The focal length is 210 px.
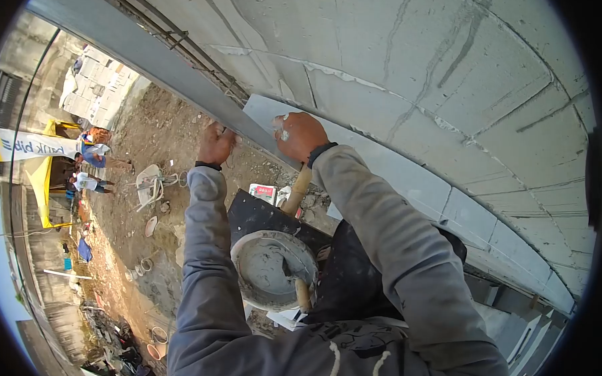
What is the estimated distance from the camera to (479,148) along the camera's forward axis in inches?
9.23

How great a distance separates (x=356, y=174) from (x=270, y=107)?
1.171 ft

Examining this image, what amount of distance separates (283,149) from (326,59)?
160 mm

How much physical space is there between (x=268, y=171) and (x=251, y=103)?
243.0 centimetres

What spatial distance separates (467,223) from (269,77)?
2.024 ft

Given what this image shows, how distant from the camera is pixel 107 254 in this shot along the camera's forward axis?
4120 mm

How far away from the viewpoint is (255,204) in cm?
81.0

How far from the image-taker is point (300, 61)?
30.0cm

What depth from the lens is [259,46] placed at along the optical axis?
0.295 m

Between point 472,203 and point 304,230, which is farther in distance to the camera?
point 304,230

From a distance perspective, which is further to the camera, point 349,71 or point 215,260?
point 215,260

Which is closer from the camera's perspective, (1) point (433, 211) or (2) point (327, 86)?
(2) point (327, 86)

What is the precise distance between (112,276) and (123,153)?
4295 millimetres

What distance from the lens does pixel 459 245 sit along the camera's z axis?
425 mm

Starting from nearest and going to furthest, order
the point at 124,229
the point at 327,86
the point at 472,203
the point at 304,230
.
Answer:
the point at 327,86
the point at 472,203
the point at 304,230
the point at 124,229

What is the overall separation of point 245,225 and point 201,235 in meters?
0.491

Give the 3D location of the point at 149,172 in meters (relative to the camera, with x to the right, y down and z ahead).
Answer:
(-2.760, -0.262, 3.001)

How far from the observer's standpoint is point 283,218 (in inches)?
30.88

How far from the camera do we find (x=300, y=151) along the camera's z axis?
304mm

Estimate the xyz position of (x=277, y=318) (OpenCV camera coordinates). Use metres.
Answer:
(-0.238, 1.471, 1.969)

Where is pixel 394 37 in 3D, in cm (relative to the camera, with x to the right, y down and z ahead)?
(10.4, -15.8, 15.9)

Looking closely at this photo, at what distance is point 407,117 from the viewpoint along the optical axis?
307 millimetres

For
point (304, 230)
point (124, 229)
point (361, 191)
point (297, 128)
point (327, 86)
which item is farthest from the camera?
point (124, 229)
